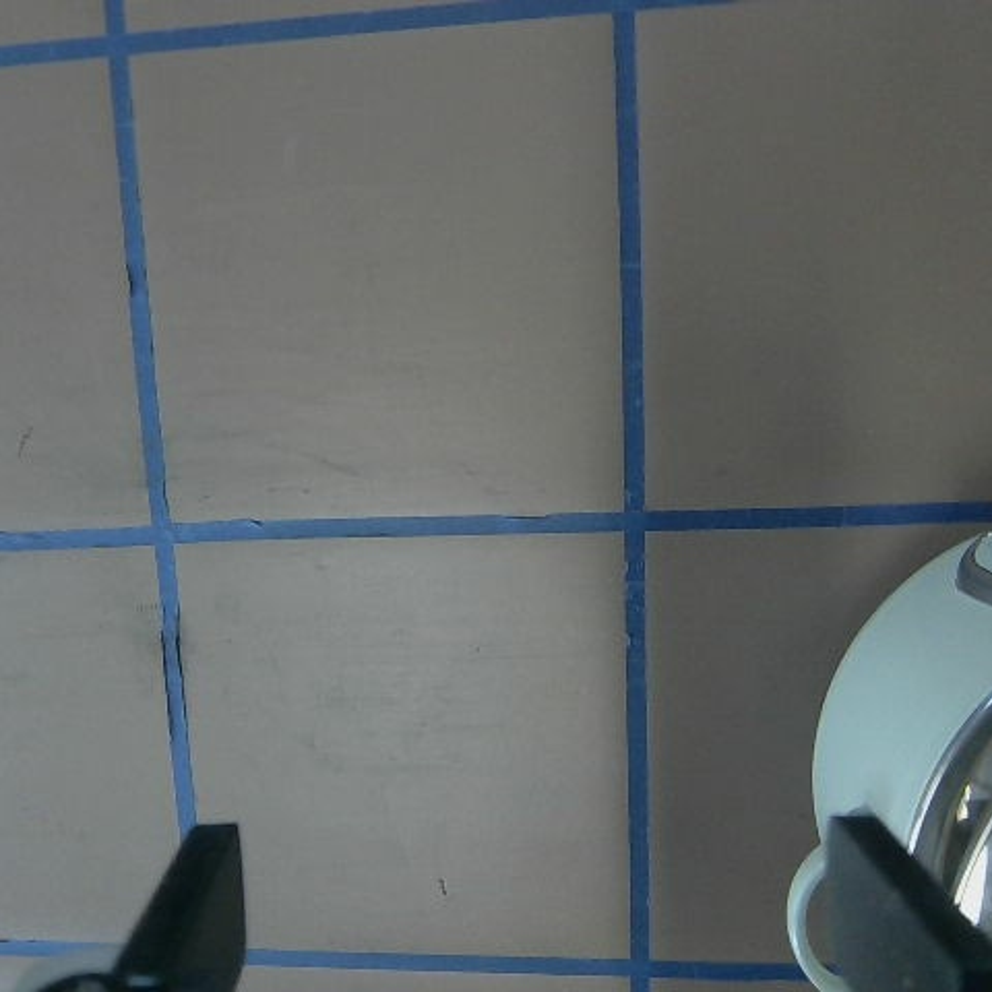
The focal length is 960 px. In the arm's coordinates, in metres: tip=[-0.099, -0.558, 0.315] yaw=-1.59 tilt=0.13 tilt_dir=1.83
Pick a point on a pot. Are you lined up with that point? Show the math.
Pot: pixel (912, 705)
Spot straight below the gripper: (556, 525)
Offset right in the image ≈ 0.136 m
Offset up in the image ≈ -0.050 m
Image right, in the arm's axes = (cos(yaw), sin(yaw)) = (cos(-1.59), sin(-1.59)) = (-0.019, -1.000)
Image up, in the arm's axes = (-sin(yaw), cos(yaw)) = (1.000, -0.019)
Move = offset right × image right + offset up × image up = 0.136 × (-0.019, -1.000) + (-0.050) × (1.000, -0.019) = (-0.053, -0.135) m
Target = tip + move = (-0.099, -0.558) + (-0.053, -0.135) = (-0.152, -0.693) m
Length of the move = √((-0.053)² + (-0.135)²) = 0.145 m
Lined up (within 0.02 m)? 0.145 ≥ 0.02, so no
